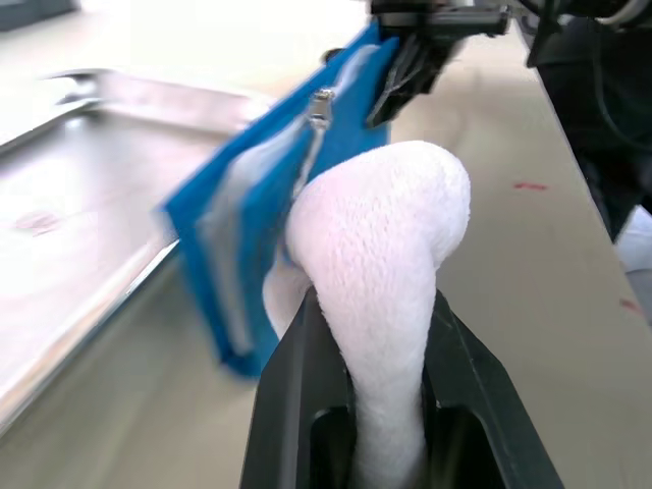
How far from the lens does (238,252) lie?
0.116 metres

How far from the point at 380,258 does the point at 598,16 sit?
35.3cm

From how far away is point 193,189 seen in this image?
105mm

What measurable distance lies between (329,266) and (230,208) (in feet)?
0.182

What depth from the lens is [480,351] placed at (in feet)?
0.207

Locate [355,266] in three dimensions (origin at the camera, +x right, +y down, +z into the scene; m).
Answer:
(0.004, 0.003, 0.062)

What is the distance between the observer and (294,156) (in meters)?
0.130

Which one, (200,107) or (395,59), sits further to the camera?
(200,107)

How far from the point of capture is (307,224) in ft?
0.248

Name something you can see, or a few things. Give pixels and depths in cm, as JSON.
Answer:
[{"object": "blue surgical instrument pack", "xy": [265, 213], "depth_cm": 11.8}, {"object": "white puff", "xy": [382, 255], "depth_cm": 6.1}]

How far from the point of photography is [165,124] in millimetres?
319

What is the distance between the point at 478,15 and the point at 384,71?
0.196 feet

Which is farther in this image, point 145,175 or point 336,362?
point 145,175

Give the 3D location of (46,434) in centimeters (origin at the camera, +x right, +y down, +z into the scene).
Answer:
(-9.8, 6.6, 13.7)

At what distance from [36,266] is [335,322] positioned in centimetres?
20.5

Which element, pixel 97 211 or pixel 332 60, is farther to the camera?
pixel 97 211

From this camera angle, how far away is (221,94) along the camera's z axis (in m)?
0.301

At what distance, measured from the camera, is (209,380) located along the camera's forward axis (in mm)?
152
